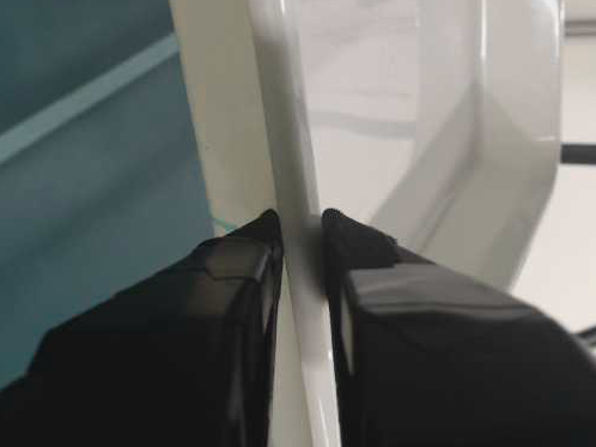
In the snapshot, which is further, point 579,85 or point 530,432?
point 579,85

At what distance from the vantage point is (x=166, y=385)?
80mm

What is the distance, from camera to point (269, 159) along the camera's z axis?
0.145 metres

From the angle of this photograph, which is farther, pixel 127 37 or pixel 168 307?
pixel 127 37

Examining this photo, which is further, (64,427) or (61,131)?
(61,131)

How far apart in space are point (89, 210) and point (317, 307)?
0.993 feet

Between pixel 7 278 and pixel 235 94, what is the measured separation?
279 mm

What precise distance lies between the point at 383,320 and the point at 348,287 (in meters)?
0.015

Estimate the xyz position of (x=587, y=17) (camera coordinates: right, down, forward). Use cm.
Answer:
(47.4, -33.7, 122.8)

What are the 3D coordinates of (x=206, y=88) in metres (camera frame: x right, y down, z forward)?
(-0.018, -0.027, 0.153)

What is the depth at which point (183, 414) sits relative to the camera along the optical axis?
0.248 feet

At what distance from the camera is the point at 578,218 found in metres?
1.396

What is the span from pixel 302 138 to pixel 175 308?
0.053m

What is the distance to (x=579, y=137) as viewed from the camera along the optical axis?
4.351 ft

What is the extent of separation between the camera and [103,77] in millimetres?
431

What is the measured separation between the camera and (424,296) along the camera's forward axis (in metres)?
0.106

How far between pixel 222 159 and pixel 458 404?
0.310 ft

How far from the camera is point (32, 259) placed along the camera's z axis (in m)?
0.399

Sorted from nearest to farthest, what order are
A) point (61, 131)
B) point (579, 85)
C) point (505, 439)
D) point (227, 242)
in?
point (505, 439) < point (227, 242) < point (61, 131) < point (579, 85)

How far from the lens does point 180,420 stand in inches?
2.94

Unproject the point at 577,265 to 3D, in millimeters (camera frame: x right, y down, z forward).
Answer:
(531, 80, 1444)

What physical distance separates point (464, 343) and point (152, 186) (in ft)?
1.318

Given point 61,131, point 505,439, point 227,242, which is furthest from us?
point 61,131
